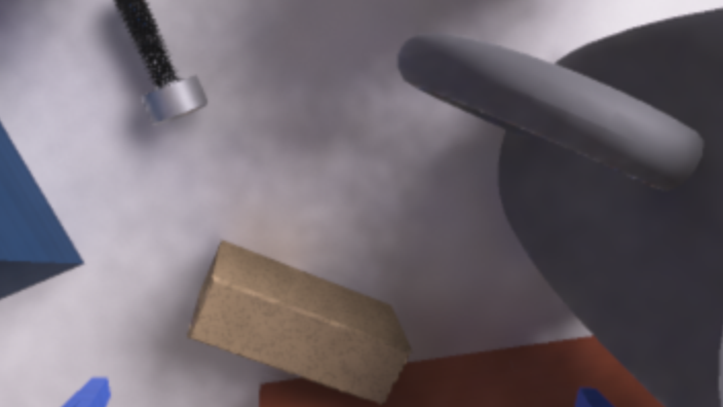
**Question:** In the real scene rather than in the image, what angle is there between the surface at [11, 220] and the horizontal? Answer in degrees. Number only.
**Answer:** 90

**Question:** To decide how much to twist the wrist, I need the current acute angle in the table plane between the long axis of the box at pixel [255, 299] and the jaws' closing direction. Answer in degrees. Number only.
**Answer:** 24

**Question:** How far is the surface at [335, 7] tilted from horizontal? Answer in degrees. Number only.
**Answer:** 0

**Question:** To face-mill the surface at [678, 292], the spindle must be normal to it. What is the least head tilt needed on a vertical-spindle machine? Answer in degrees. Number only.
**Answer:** 90

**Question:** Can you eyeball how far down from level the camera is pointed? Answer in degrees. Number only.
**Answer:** 73

